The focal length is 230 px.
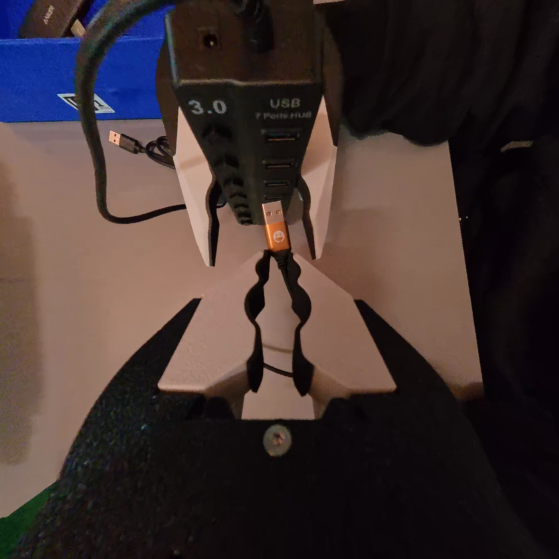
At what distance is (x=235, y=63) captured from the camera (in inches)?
2.57

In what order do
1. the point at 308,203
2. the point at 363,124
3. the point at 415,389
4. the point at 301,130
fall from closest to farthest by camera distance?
the point at 415,389 < the point at 301,130 < the point at 308,203 < the point at 363,124

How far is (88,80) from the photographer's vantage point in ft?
0.219

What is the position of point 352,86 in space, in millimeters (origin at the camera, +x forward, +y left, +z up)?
(216, -67, 178)

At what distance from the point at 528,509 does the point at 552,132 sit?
335mm

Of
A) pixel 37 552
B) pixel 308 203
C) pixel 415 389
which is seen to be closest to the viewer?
pixel 37 552

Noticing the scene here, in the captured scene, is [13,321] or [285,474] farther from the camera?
[13,321]

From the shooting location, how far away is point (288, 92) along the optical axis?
6.9cm

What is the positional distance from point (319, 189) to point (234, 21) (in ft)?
0.259

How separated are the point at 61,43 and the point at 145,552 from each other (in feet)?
0.999

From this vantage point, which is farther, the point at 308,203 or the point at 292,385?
the point at 292,385

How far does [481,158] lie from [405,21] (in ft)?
0.729

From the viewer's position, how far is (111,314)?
278mm

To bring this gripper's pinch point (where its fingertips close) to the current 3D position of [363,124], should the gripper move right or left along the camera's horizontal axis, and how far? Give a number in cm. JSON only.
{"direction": "right", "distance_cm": 8.9}

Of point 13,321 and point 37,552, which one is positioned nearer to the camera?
point 37,552

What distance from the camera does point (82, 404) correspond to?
27.5 cm

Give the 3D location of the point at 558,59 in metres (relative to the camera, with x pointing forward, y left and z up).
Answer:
(0.203, -0.241, 0.190)

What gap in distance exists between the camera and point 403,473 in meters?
0.045

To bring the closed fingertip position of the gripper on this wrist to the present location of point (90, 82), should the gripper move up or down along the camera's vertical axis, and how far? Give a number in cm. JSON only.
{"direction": "up", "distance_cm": 4.2}

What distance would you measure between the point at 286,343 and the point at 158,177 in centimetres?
25.0

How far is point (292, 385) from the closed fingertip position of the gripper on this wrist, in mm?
181

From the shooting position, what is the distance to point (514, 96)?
22.5cm

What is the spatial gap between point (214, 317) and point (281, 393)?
21.9 centimetres

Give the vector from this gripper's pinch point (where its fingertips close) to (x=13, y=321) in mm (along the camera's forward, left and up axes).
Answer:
(127, 318, -64)

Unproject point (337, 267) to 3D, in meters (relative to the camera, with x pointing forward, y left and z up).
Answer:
(0.273, -0.068, 0.014)

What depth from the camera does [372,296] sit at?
0.271 meters

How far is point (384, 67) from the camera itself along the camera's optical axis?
0.204 meters
